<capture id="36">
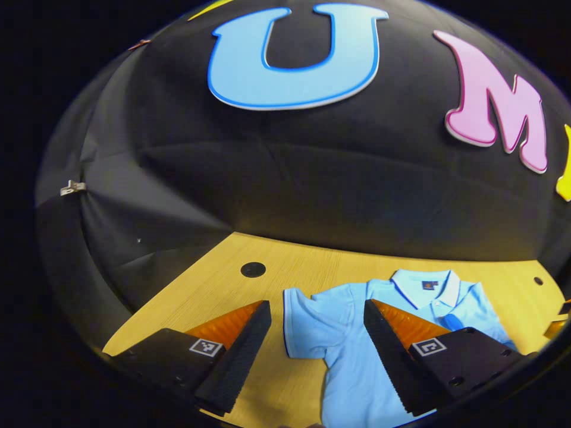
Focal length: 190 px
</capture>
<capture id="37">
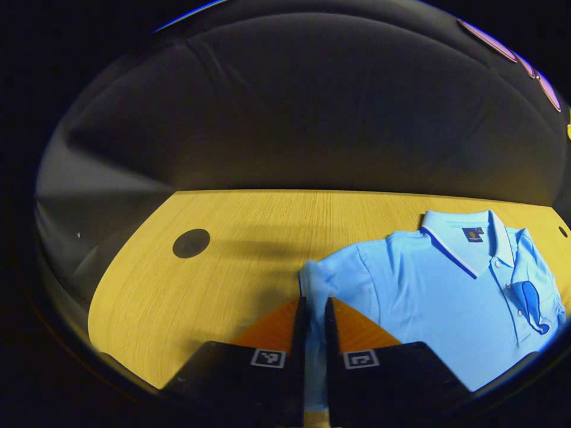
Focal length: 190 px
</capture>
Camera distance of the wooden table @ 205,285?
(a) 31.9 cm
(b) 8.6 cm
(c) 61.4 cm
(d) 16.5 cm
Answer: (d) 16.5 cm
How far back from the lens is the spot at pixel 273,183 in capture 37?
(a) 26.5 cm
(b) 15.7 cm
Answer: (a) 26.5 cm
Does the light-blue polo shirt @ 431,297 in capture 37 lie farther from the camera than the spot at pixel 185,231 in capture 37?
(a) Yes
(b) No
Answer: (b) No
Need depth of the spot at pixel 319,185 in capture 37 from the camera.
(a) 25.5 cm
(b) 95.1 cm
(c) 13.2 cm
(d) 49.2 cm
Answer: (a) 25.5 cm
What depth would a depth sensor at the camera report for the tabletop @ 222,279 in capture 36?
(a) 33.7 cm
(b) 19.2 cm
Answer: (a) 33.7 cm
